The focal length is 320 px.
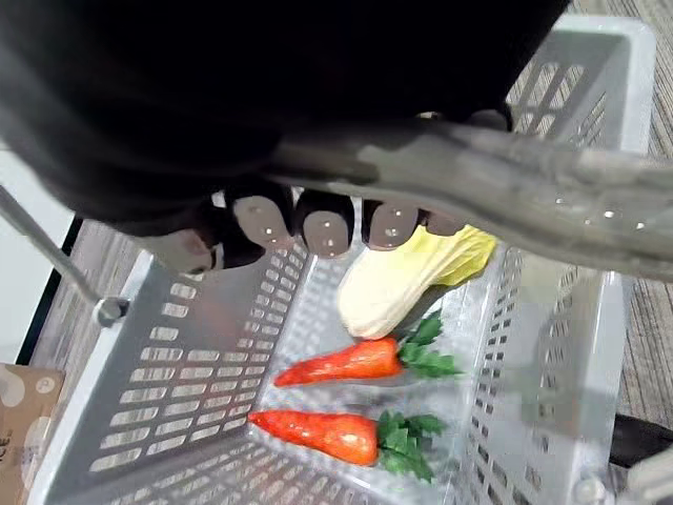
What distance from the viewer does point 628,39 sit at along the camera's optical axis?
0.154 m

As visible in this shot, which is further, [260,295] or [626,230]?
[260,295]

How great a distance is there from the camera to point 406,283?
0.861 ft

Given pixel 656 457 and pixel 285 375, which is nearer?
pixel 656 457

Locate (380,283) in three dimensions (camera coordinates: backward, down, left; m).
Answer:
(-0.273, 0.016, -0.045)

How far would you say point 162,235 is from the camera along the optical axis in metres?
0.079

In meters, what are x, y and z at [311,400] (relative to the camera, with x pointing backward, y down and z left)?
(-0.324, 0.138, 0.017)

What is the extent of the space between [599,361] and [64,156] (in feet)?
0.531

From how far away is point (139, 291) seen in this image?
7.48 inches

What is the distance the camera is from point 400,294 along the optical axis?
0.264 m

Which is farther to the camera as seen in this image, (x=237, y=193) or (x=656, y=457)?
(x=656, y=457)

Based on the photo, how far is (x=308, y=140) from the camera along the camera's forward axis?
6.7 centimetres

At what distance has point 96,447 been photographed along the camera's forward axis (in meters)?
0.183

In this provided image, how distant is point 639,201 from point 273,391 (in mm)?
338

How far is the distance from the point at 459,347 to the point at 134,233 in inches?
11.27

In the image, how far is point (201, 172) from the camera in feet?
0.193

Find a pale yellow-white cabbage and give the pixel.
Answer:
(406, 279)
